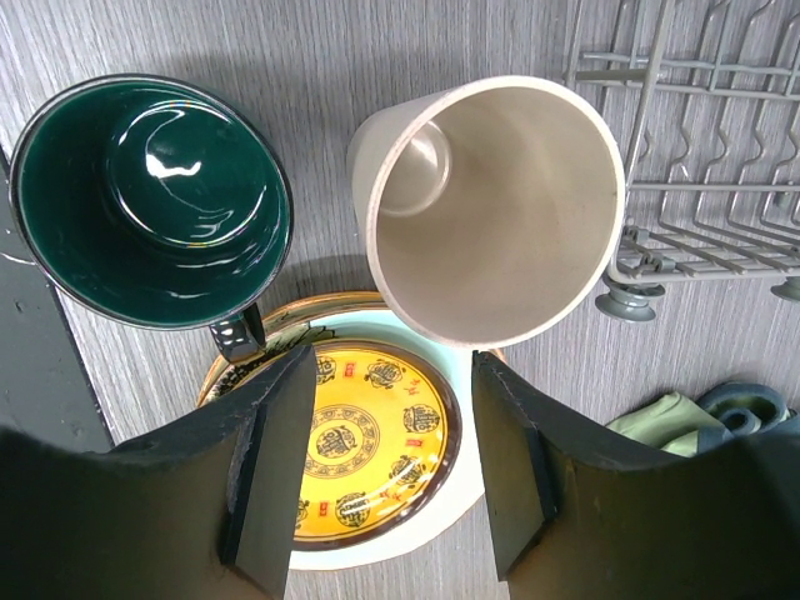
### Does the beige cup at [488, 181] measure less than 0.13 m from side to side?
Yes

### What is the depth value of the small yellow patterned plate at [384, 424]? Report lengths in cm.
I'd estimate 30 cm.

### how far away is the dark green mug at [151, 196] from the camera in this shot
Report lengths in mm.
I'd estimate 231 mm.

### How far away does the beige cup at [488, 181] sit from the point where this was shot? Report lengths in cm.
It's 24 cm away.

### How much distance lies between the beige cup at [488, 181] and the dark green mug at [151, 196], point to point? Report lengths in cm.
I'd say 16 cm.

